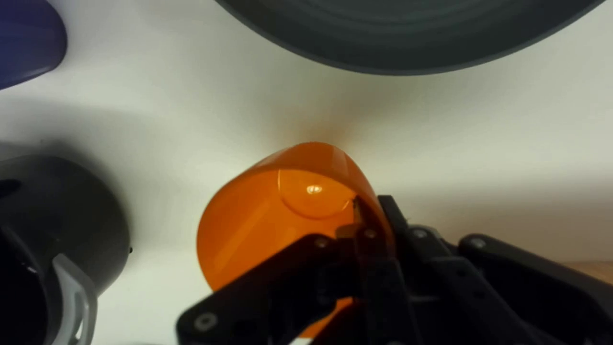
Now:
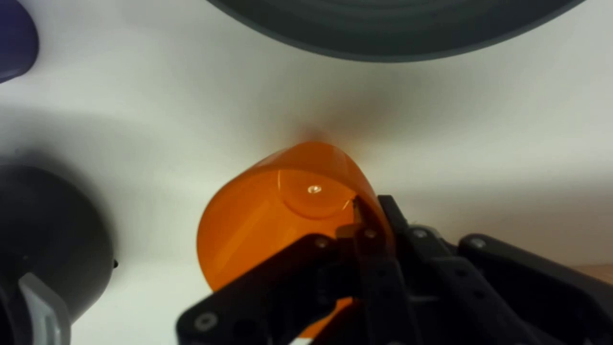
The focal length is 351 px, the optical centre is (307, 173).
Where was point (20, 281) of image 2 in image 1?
[53, 260]
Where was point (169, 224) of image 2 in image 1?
[181, 213]
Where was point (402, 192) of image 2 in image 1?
[399, 191]
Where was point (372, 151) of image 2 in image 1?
[372, 151]
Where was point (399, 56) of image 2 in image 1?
[400, 70]
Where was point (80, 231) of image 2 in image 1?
[101, 218]
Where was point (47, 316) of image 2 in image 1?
[76, 292]
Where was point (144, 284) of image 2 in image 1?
[156, 269]
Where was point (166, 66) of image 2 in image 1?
[185, 68]
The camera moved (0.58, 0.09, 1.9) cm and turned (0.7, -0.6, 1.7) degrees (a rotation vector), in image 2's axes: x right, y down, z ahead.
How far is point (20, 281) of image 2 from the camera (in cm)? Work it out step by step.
Same point in image 1: (53, 260)
Lens distortion: small
Without the rotation = (53, 260) rotated by (-0.7, 0.6, -1.7) degrees = (60, 271)
Disparity in x = 60 - 20 = 40 px
Pixels from centre = 60 - 307 = -247 px
Depth = (focal length · move right - pixels from centre · move ahead) / disparity = (351 · 0.58 - (-247) · 1.9) / 40 = (203.58 - (-469.3)) / 40 = 672.88 / 40 = 16.8 cm
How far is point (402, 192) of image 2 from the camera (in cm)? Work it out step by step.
Same point in image 1: (399, 191)
Lens distortion: small
Without the rotation = (399, 191) rotated by (-0.7, 0.6, -1.7) degrees = (404, 193)
Disparity in x = 404 - 402 = 2 px, too small to triangulate
Depth ≈ 22.6 cm
